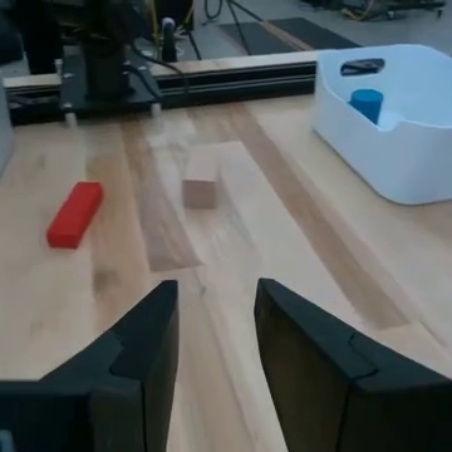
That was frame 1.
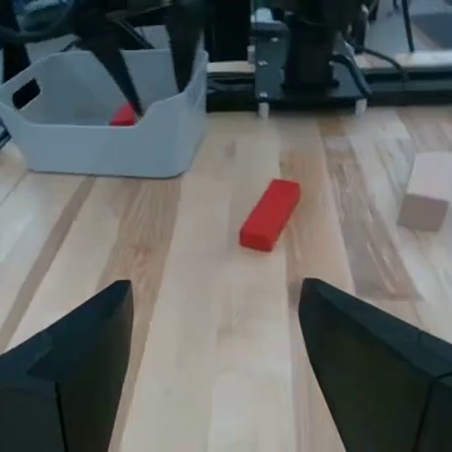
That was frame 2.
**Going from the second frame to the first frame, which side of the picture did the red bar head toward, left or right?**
left

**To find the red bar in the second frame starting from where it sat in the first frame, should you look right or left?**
right

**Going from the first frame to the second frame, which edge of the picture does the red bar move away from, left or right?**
left

